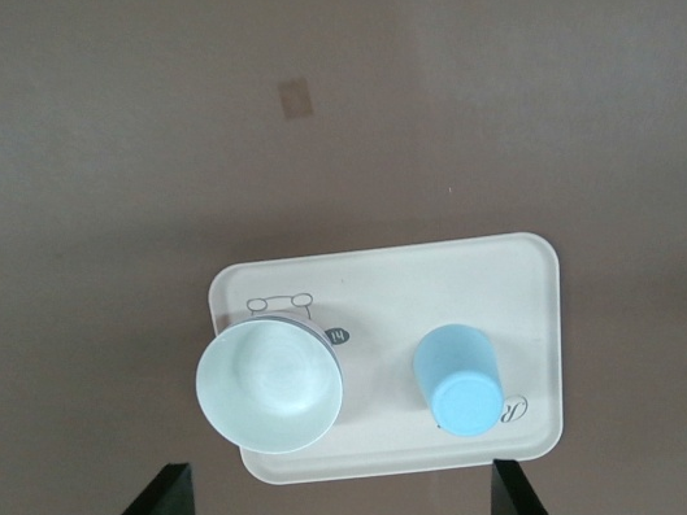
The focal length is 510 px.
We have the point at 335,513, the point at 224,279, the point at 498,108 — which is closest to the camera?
the point at 498,108

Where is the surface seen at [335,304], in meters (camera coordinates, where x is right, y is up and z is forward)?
(-0.006, -0.042, 0.450)

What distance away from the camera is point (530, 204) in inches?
16.59

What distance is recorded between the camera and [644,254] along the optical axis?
0.423m

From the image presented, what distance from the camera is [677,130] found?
1.313ft

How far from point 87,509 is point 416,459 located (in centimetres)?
33.9

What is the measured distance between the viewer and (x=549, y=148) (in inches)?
16.18

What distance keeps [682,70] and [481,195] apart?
18.6 centimetres

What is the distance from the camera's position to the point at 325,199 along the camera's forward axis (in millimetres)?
433

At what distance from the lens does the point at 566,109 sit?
1.324 feet

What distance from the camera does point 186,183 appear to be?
43.9 cm

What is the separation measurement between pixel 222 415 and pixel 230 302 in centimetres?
9.8

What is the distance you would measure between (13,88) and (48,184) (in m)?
0.079

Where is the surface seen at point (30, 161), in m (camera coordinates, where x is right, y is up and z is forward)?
(-0.264, 0.081, 0.445)

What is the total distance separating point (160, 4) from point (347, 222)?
22.5 cm

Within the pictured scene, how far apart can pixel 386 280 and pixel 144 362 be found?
23.9 centimetres

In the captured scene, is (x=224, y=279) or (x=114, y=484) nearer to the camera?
(x=224, y=279)

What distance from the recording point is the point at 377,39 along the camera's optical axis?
40.4cm

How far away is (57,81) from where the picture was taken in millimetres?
430

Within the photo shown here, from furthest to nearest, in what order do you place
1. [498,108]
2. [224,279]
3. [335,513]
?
[335,513], [224,279], [498,108]

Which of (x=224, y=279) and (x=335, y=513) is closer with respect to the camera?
(x=224, y=279)

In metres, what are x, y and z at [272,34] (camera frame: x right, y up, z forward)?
(-0.056, 0.176, 0.410)

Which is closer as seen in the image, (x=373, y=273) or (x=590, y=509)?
(x=373, y=273)
